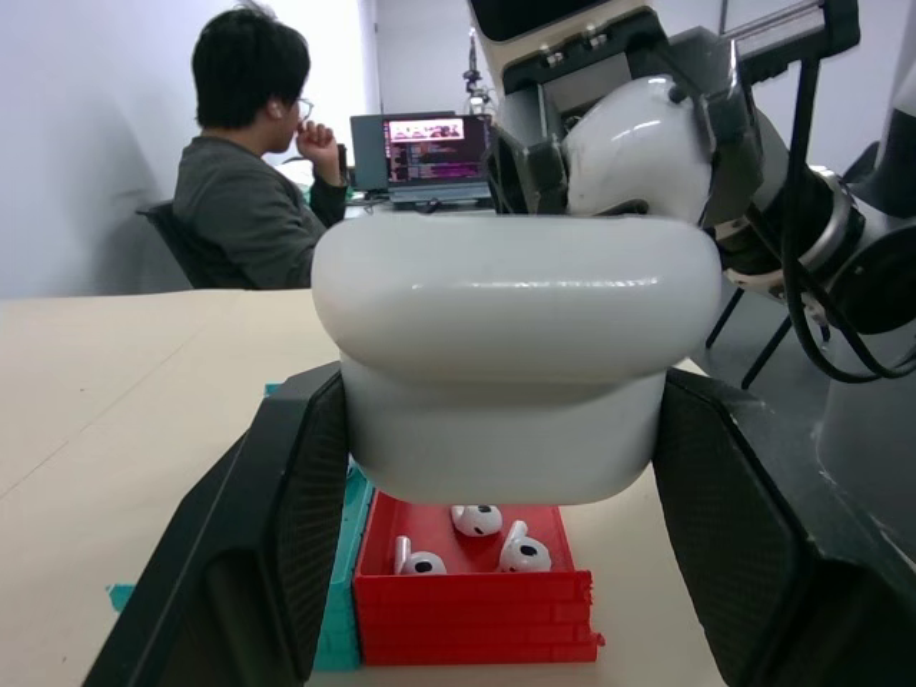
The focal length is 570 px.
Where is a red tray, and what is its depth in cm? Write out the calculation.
Position in the image: (473, 608)
Edges: (352, 579), (590, 573)
Size in pixels = √((590 - 352)² + (579 - 573)²) = 238 px
Real size ≈ 7.4 cm
Distance from the camera = focal length · real size / size in pixels = 570 · 7.4 / 238 = 17.7 cm
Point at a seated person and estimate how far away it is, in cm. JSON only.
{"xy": [252, 172], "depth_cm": 96.7}
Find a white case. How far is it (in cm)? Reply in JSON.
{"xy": [515, 349], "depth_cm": 7.3}
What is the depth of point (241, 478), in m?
0.065
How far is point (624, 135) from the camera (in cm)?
10.4
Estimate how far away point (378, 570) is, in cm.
21.3
